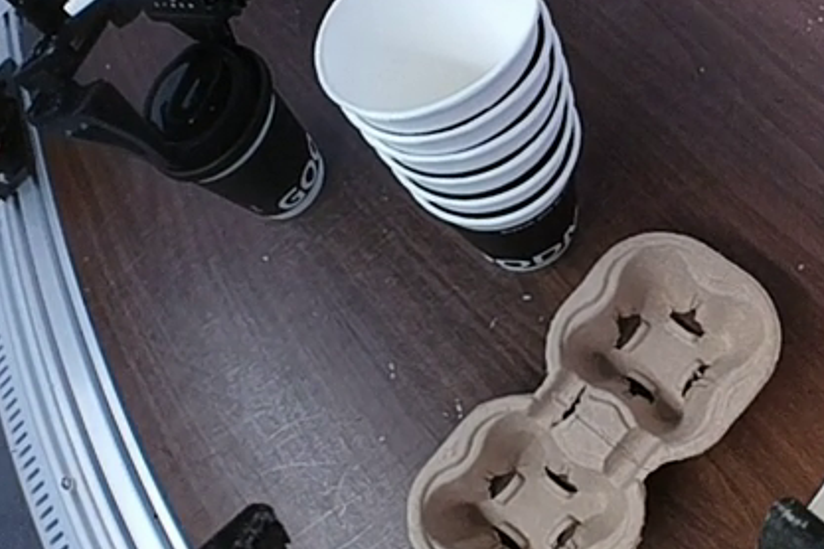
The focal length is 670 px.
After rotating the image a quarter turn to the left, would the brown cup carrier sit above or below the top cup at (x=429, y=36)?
Above
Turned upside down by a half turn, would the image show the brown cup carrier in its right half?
No
